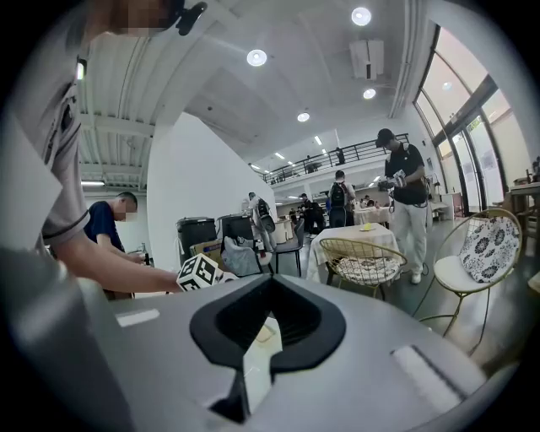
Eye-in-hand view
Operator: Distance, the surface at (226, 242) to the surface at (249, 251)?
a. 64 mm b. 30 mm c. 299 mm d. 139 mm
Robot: c.
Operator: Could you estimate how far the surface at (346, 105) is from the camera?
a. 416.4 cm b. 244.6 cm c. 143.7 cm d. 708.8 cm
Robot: a.
